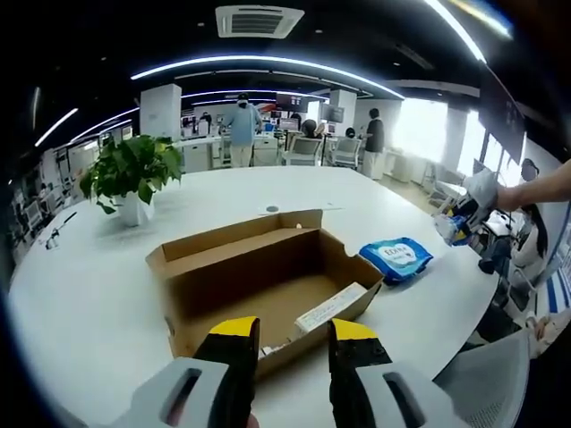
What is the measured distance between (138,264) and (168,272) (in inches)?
7.76

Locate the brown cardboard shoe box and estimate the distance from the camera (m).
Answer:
(268, 277), 0.325 m

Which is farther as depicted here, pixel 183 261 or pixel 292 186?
pixel 292 186

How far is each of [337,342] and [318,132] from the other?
8.354ft

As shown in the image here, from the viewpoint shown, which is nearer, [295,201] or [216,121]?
[295,201]

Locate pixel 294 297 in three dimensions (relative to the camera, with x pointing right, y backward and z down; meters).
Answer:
(0.016, -0.305, 0.146)

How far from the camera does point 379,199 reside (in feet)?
2.495

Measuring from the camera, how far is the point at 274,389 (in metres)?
0.164

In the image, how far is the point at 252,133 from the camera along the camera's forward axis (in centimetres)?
251.6

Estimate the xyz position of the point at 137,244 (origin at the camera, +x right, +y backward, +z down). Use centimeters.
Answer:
(-41.9, -40.6, 7.3)

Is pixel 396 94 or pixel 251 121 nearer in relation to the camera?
pixel 251 121

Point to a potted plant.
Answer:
[133,174]

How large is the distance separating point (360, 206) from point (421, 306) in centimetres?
45.4

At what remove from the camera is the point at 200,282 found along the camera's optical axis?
0.250m

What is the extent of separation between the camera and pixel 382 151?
2.876m

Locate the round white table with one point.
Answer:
(89, 295)

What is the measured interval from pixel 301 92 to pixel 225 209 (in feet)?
19.846

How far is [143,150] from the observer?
406 millimetres

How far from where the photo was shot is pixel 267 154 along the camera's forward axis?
9.633 feet

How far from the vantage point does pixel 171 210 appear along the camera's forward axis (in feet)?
1.924
